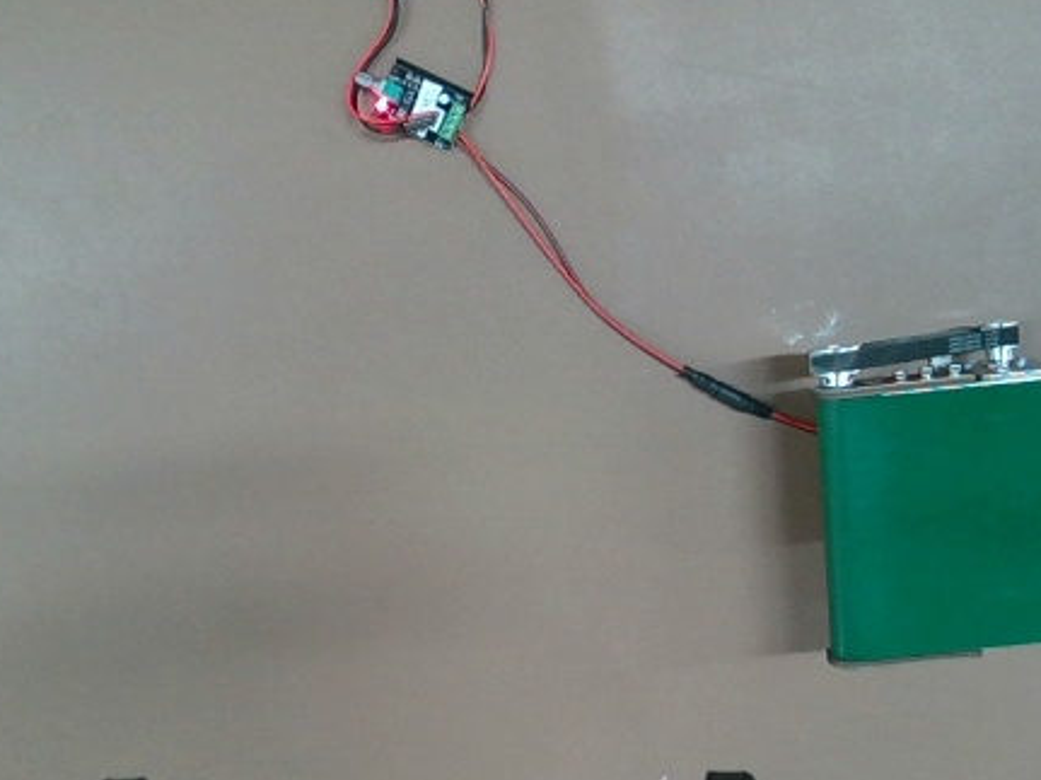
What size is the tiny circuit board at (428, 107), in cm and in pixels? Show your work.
Physical size ≈ 5.1 cm
Edges: (382, 85), (463, 124)
Apparent size = sqrt((463 - 382)^2 + (124 - 85)^2) = 90 px
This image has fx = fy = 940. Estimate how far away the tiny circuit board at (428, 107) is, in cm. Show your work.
Depth = focal length * physical size / apparent size = 940 * 5.1 / 90 = 53.3 cm
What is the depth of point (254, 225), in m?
0.56
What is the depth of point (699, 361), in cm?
56.2
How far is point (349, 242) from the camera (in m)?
0.56
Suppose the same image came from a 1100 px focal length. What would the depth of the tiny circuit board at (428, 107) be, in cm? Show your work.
Depth = focal length * physical size / apparent size = 1100 * 5.1 / 90 = 62.3 cm
